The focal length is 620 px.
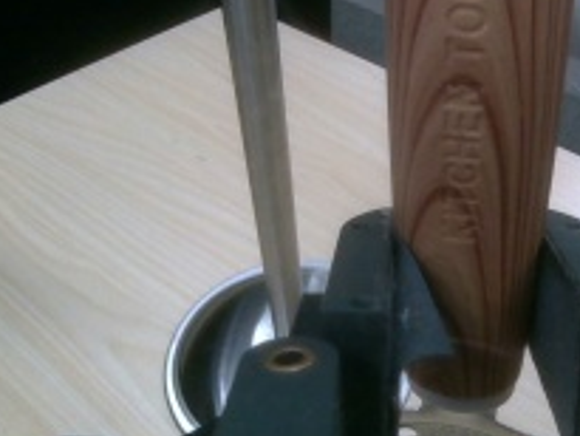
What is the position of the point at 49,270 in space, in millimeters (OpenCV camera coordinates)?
(-154, 34, 438)

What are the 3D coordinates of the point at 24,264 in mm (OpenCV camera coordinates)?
(-171, 31, 443)

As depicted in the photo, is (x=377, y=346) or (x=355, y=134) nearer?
(x=377, y=346)

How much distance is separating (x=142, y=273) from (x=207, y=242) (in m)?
0.047

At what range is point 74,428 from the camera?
1.174 ft

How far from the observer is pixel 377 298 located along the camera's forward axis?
0.077m

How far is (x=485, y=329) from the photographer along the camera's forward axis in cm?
9.1

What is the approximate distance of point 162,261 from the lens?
1.427 ft

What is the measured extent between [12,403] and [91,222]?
0.450 ft

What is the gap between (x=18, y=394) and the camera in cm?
37.6

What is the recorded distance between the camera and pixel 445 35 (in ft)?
0.249

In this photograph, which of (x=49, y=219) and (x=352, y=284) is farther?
(x=49, y=219)

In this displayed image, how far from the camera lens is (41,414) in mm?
366

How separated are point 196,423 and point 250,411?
0.992ft

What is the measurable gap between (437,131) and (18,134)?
1.706ft

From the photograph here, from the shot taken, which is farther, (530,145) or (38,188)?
(38,188)

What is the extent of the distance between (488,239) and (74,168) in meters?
0.464

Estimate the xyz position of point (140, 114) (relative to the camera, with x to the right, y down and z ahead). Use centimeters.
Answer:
(-12.2, -8.7, 55.0)

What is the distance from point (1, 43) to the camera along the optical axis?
47.08 inches

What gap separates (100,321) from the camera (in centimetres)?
40.6

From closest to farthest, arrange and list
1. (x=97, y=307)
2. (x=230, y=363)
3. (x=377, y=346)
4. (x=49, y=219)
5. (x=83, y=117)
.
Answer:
(x=377, y=346), (x=230, y=363), (x=97, y=307), (x=49, y=219), (x=83, y=117)

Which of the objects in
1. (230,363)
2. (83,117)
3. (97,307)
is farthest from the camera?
(83,117)

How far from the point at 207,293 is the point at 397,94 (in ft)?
1.096
